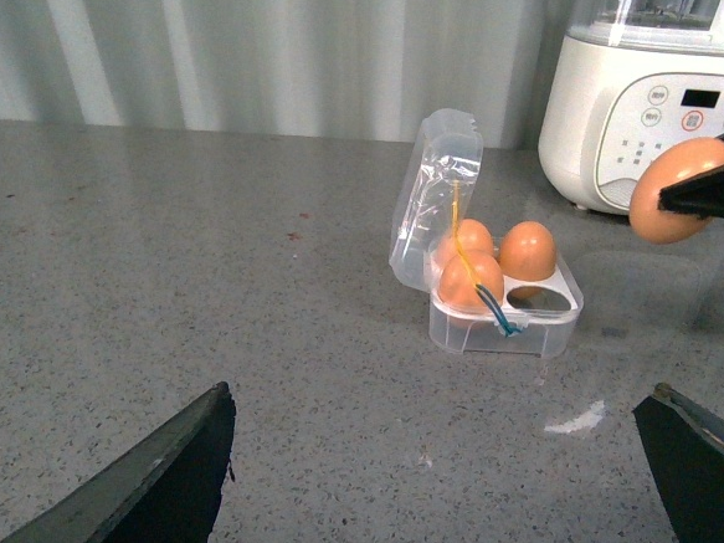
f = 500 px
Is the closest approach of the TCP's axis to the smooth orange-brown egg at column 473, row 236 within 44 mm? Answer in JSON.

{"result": false}

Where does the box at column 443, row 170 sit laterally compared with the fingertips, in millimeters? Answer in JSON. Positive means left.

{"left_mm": -21}

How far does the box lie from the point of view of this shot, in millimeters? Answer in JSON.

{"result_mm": 278}

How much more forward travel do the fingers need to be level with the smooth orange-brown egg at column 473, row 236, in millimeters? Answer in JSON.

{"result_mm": 243}

